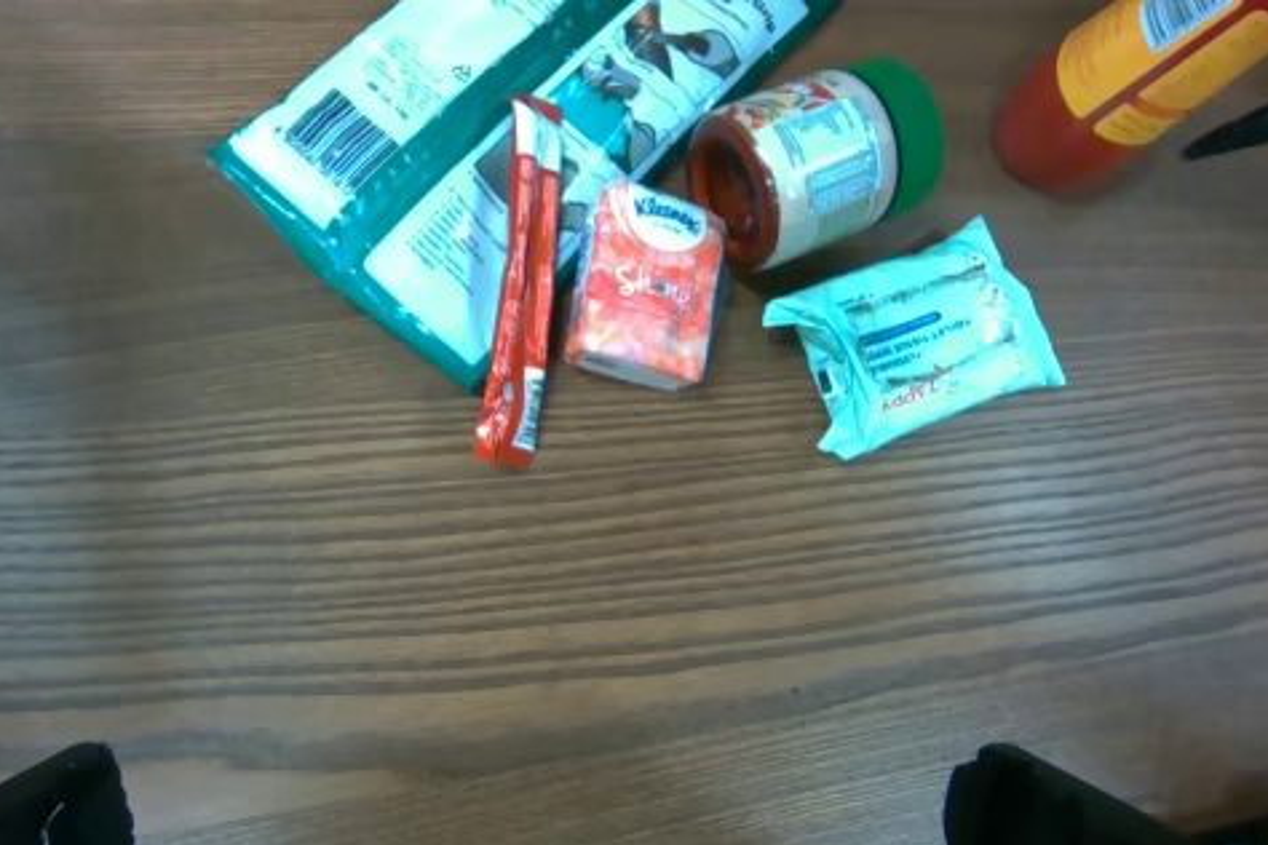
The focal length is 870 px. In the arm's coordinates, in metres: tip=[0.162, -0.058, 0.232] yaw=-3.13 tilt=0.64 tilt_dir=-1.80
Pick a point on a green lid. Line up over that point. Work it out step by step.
Green lid: at (897, 81)
Where the gripper would land: (435, 669)
Gap right in the image ≈ 0.172 m
Gap up in the image ≈ 0.230 m
Image right, in the arm's axes = (cos(yaw), sin(yaw)) = (cos(-3.13), sin(-3.13)) = (-1.000, -0.012)
Image up, in the arm's axes = (-sin(yaw), cos(yaw)) = (0.012, -1.000)
Move = gap right * image right + gap up * image up = 0.172 * (-1.000, -0.012) + 0.230 * (0.012, -1.000) = (-0.169, -0.232) m
Target = tip + move = (0.162, -0.058) + (-0.169, -0.232) = (-0.007, -0.290) m
Length of the move = sqrt((-0.169)^2 + (-0.232)^2) = 0.287 m
Lined up to begin with (within 0.02 m)? 0.287 >= 0.02, so no
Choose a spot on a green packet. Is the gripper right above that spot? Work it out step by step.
Green packet: at (367, 161)
Where the gripper would land: (435, 669)
Gap right in the image ≈ -0.034 m
Gap up in the image ≈ 0.199 m
Image right, in the arm's axes = (cos(yaw), sin(yaw)) = (cos(-3.13), sin(-3.13)) = (-1.000, -0.012)
Image up, in the arm's axes = (-sin(yaw), cos(yaw)) = (0.012, -1.000)
Move = gap right * image right + gap up * image up = -0.034 * (-1.000, -0.012) + 0.199 * (0.012, -1.000) = (0.036, -0.199) m
Target = tip + move = (0.162, -0.058) + (0.036, -0.199) = (0.198, -0.257) m
Length of the move = sqrt(0.036^2 + (-0.199)^2) = 0.202 m
Lined up (within 0.02 m)? 0.202 >= 0.02, so no
